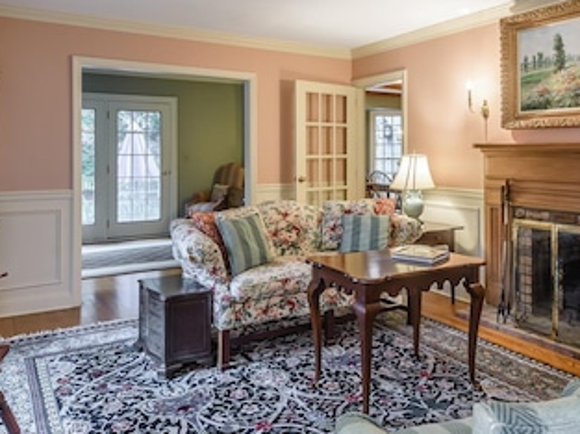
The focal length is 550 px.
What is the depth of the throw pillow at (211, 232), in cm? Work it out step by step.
Endpoints: (189, 213), (228, 262)
Physical span ~ 41.4 cm
Span in pixels = sqrt((228 - 189)**2 + (262 - 213)**2) = 63 px
Depth = focal length * physical span / span in pixels = 550 * 41.4 / 63 = 361.4 cm
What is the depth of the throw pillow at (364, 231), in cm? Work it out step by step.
Endpoints: (341, 233), (390, 233)
Physical span ~ 36.8 cm
Span in pixels = 390 - 341 = 49 px
Depth = focal length * physical span / span in pixels = 550 * 36.8 / 49 = 413.1 cm
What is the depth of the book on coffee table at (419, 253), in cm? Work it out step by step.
Endpoints: (389, 252), (450, 256)
Physical span ~ 34.2 cm
Span in pixels = sqrt((450 - 389)**2 + (256 - 252)**2) = 61 px
Depth = focal length * physical span / span in pixels = 550 * 34.2 / 61 = 308.4 cm
